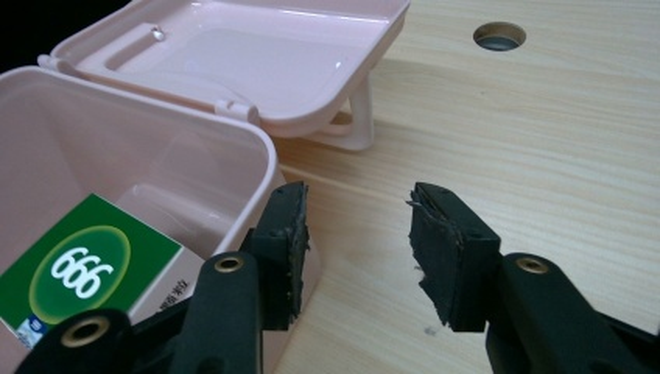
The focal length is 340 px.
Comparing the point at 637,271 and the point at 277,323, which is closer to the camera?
the point at 277,323

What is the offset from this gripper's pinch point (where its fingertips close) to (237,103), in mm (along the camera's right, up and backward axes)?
(-52, 45, -45)

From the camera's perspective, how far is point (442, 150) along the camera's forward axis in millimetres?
280

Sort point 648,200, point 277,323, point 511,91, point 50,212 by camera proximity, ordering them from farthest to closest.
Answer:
point 511,91, point 50,212, point 648,200, point 277,323

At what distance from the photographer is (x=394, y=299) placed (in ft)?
0.729

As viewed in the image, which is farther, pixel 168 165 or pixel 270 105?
pixel 168 165

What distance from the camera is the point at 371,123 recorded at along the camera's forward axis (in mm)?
254

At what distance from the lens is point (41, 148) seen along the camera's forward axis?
0.238m

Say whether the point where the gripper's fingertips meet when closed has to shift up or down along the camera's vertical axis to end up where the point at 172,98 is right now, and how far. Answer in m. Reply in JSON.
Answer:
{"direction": "up", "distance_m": 0.057}

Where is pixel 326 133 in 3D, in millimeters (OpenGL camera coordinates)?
(-3, 43, -275)

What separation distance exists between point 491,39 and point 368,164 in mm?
205

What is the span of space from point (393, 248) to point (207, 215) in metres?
0.151

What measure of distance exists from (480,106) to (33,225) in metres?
0.369

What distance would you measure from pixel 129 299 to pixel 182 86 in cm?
12.5

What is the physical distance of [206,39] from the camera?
27.3 cm

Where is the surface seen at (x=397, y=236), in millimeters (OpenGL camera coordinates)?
(50, -36, -246)

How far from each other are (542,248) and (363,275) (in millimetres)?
120

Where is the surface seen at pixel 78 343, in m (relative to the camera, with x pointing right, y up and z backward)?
(-0.040, -0.025, -0.053)

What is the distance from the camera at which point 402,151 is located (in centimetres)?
28.7

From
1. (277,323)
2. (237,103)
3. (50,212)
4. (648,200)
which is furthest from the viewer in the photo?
(50,212)

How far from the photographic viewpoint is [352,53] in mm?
231

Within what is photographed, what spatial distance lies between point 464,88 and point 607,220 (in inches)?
6.18

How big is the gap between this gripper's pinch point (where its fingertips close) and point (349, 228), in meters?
0.146

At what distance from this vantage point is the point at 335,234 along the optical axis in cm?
25.5

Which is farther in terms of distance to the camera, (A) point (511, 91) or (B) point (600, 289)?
(A) point (511, 91)

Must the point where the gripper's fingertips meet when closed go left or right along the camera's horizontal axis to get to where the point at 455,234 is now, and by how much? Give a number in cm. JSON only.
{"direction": "right", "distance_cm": 1.9}

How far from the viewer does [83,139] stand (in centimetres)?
25.2
